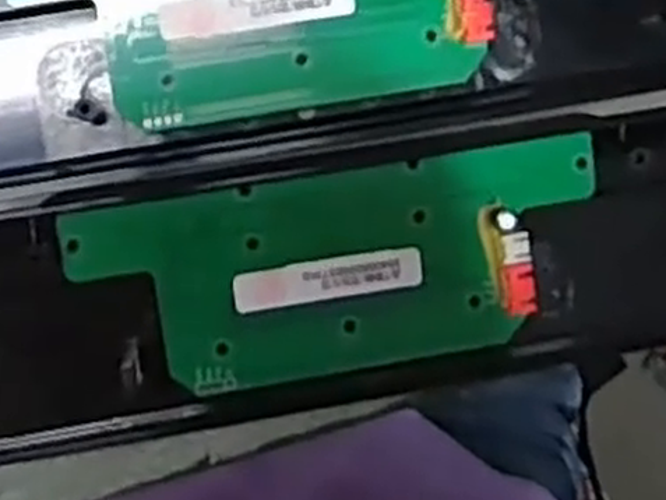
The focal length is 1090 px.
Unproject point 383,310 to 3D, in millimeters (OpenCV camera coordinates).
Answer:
(13, 16, 289)

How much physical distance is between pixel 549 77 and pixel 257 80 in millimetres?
79

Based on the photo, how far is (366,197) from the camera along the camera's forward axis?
0.28 m

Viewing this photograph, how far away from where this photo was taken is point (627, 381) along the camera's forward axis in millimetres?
1228

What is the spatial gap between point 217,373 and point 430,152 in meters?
0.08

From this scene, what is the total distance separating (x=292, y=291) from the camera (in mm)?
283

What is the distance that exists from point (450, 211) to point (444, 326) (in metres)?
0.03

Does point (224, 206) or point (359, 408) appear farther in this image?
point (359, 408)

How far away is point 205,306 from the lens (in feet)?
0.92

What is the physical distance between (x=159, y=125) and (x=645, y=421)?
1065 millimetres

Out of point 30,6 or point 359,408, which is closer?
point 30,6

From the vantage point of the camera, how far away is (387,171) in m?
0.28

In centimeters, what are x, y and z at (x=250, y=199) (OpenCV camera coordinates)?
(-2.1, -1.3, 27.5)

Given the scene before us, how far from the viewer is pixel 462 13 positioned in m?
0.27

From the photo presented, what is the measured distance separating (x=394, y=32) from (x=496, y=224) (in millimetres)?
56

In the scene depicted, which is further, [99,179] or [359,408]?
[359,408]

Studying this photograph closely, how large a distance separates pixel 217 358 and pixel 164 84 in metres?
0.07

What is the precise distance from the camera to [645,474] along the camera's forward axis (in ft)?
4.10

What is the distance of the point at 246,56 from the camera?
27.0 cm

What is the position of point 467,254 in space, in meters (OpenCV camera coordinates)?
(0.035, 0.001, 0.289)

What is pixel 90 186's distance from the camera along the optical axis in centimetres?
27.1
